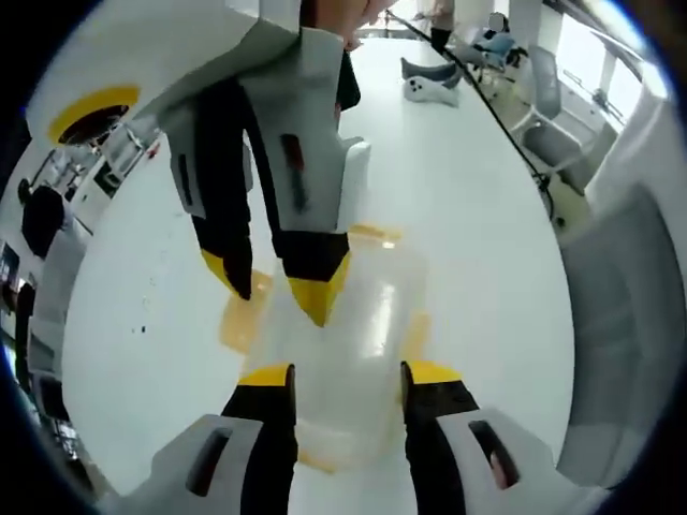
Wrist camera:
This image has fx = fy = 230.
Judging by eye, point 254,386 is 7.4 centimetres from the camera.
The white worktop at 483,215 lies at roughly 25.5 centimetres from the camera.
Ranking point 422,373 and point 316,155 by depth, the farther comes out as point 422,373.
Of the two, point 385,441 and point 291,185, the one nearest the camera is point 291,185.
